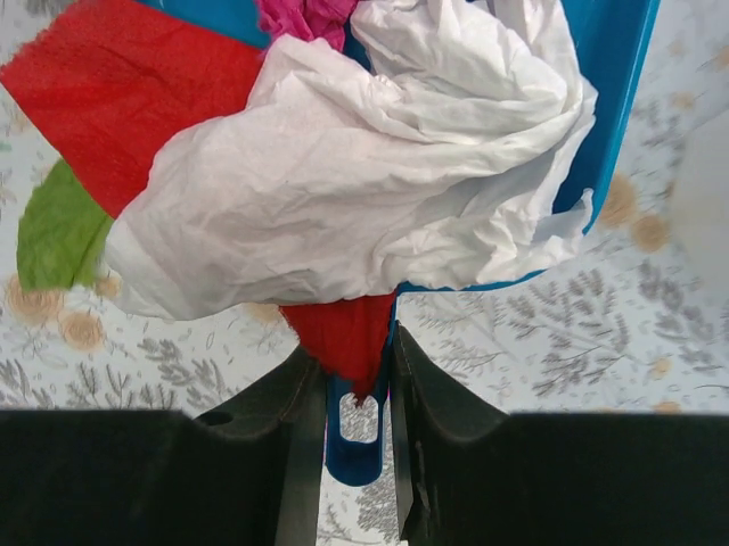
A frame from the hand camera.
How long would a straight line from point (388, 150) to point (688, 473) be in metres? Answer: Around 0.069 m, point to point.
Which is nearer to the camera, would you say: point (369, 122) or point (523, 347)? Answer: Point (369, 122) is closest.
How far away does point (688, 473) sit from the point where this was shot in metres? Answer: I'd say 0.031 m.
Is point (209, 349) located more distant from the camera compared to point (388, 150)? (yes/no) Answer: Yes
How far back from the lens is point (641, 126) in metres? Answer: Maybe 0.334 m.
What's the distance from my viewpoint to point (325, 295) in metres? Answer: Close to 0.096 m.
